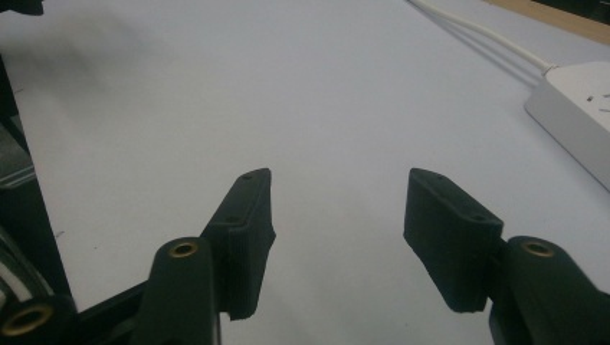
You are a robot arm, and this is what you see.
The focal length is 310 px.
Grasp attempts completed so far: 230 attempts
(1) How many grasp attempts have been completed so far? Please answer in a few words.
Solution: 230 attempts
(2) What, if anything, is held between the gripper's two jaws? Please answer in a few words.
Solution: Nothing at all
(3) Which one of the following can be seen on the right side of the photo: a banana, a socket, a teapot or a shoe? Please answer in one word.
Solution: Socket
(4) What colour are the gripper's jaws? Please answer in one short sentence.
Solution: The gripper's jaws are black.
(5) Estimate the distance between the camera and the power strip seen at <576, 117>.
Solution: I'd estimate 22.0 cm.
